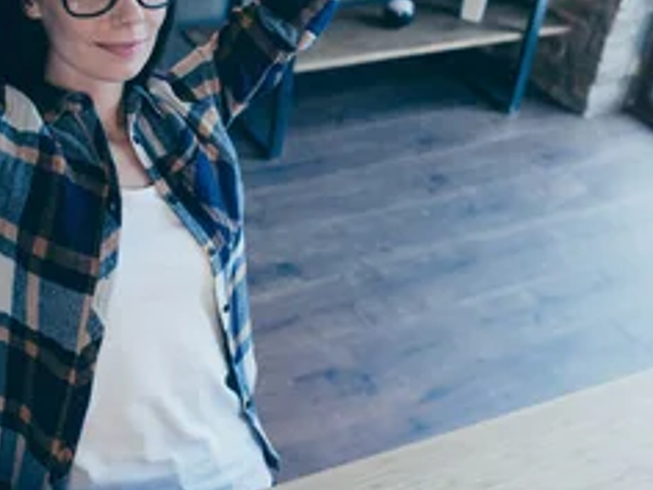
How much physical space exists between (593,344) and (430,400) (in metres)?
0.51

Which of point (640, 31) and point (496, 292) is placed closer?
point (496, 292)

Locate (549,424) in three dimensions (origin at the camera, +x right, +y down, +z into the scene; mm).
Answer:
(281, 229, 1506)

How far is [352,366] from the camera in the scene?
9.04ft

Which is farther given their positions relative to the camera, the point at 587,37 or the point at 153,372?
the point at 587,37

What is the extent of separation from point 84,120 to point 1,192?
14 cm

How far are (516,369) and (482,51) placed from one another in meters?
1.71

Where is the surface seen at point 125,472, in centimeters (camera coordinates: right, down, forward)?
(-26, 29, 144)

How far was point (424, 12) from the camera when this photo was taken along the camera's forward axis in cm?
391

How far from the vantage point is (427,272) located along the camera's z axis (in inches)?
123

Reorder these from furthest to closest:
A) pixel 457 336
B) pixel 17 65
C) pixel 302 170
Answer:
1. pixel 302 170
2. pixel 457 336
3. pixel 17 65

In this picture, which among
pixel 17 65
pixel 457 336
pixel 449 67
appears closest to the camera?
pixel 17 65

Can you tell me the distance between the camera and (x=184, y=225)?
142 cm

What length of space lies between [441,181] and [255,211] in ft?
2.08

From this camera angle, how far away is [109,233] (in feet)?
4.40

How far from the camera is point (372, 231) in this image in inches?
127

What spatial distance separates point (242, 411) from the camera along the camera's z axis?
1556 millimetres

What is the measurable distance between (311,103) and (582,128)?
926 mm

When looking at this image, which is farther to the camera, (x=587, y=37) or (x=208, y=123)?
(x=587, y=37)

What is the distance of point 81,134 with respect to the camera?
1363mm

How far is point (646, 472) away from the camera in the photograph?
4.81 feet

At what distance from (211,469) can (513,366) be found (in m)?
1.47

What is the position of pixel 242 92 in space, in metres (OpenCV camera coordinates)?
(-0.12, -0.22, 1.58)
